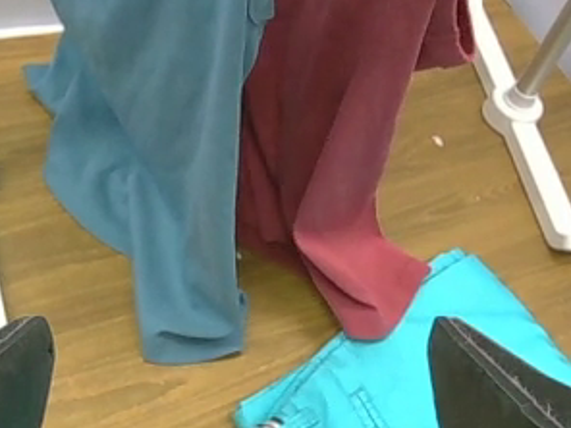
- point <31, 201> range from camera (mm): 629
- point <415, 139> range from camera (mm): 782
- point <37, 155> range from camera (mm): 659
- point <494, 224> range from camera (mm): 738
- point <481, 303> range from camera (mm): 631
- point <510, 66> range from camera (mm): 894
